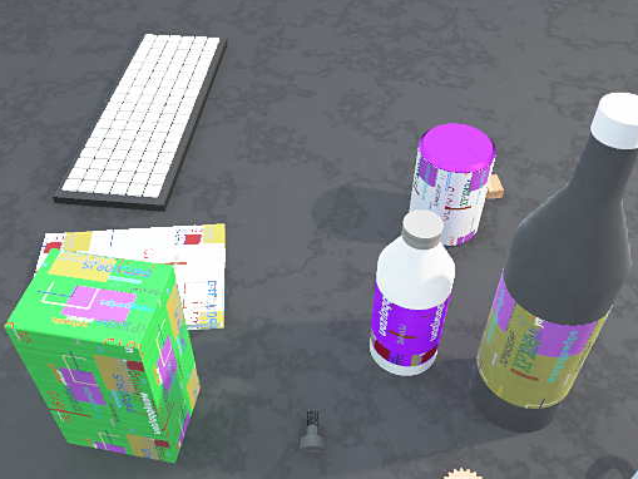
* **depth to the can at 453,178:** 644 mm
* **closest between the box at 109,351 and the bottle at 411,296:** The box
* **closer to viewer the bolt at 312,435 vs point 132,49:** The bolt at 312,435
* **less depth (point 342,272 vs point 19,399):** Point 19,399
* **distant one of point 50,391, point 362,220:** Point 362,220
* **point 401,281 vs point 307,74 nearer:** Point 401,281
* **Euclidean the bolt at 312,435–the bottle at 411,296:** 139 mm
* **the can at 453,178 → the box at 109,351 length:** 359 mm
